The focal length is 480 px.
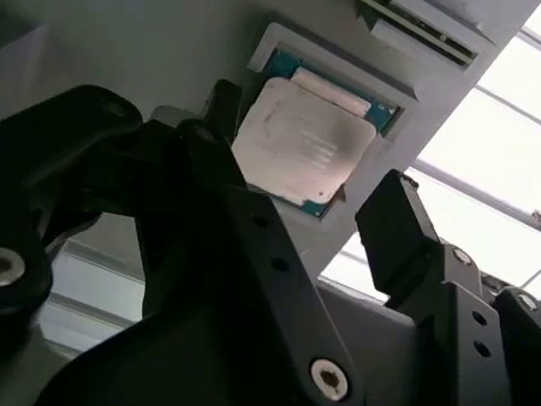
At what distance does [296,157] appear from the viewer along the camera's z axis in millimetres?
170

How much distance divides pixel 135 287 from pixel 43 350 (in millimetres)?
184

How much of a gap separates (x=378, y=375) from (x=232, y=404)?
26 millimetres

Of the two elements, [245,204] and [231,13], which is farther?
[231,13]

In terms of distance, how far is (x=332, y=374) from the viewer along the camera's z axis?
67 millimetres

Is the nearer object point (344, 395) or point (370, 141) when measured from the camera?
point (344, 395)

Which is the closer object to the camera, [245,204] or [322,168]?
[245,204]

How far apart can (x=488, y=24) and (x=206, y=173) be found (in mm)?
113

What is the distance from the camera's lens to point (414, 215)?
13.2cm

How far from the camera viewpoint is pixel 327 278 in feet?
0.77

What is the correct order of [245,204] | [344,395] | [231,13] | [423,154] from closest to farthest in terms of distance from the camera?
[344,395] < [245,204] < [231,13] < [423,154]

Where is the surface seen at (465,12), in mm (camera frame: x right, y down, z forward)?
(64, -62, 150)

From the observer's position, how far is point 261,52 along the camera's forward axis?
15.0 cm

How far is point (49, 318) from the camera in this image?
0.861ft

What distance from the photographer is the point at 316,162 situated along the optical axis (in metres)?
0.17

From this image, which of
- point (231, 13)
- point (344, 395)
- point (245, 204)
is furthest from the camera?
point (231, 13)

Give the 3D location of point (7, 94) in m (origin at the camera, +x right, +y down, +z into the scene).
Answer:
(-0.091, -0.038, 0.163)

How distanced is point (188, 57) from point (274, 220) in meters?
0.10

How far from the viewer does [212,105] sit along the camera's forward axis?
5.22 inches

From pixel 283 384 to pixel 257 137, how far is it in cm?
11.3

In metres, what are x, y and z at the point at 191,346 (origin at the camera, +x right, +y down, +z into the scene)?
(-0.011, 0.021, 0.070)

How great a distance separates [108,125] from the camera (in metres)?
0.10

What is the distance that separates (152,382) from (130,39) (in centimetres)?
13.2
